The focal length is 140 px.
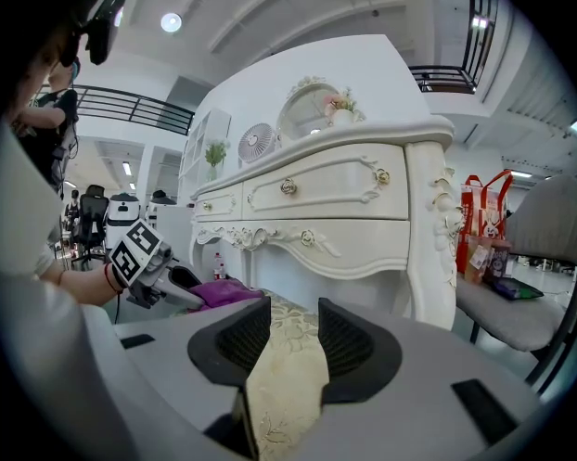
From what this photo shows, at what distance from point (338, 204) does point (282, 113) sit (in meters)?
1.00

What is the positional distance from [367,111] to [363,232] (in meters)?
0.71

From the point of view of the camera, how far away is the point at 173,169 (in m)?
3.09

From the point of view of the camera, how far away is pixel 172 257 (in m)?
0.24

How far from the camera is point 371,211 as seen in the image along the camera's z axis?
0.604ft

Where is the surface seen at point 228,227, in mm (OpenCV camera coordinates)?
(-200, -9, 449)

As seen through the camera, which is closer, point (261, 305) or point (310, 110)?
point (261, 305)

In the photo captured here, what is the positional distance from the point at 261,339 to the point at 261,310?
2.2 cm

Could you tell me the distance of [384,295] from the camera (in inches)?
20.04

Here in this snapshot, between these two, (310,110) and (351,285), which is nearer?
(351,285)

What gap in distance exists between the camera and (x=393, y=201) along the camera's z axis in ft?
0.57

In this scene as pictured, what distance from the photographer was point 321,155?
0.23 m

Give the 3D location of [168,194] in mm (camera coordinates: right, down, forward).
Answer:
(-3247, -970, 3077)

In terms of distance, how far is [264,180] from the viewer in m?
0.35

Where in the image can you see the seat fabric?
(287,363)

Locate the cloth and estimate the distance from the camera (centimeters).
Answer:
[222,292], 23.6 centimeters

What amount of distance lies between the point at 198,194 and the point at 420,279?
0.78m

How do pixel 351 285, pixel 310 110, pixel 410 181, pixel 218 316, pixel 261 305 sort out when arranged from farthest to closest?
pixel 310 110
pixel 351 285
pixel 410 181
pixel 261 305
pixel 218 316

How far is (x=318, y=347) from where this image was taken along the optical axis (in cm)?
16.0
